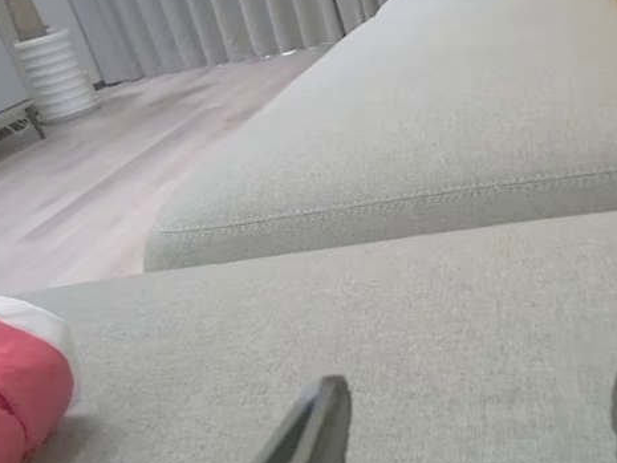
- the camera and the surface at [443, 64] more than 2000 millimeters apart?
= Nope
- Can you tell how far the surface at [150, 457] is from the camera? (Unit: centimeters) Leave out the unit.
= 24.8
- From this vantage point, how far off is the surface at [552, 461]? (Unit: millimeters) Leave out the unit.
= 180
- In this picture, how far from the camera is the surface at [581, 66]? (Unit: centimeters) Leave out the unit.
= 69.9
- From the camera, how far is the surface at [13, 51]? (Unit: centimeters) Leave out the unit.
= 330.3
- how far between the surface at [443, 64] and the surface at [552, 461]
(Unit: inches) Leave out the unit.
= 27.3
